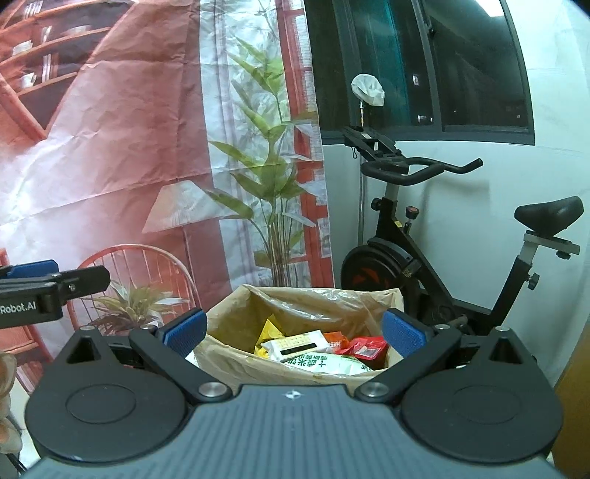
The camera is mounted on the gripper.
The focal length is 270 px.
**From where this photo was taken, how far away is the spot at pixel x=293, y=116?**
About 80.2 cm from the camera.

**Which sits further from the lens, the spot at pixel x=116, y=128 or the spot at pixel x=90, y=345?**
The spot at pixel x=116, y=128 is more distant.

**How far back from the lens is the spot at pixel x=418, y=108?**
119.6 cm or so.

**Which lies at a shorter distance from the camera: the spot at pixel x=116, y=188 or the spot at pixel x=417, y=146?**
The spot at pixel x=116, y=188 is the nearer one.

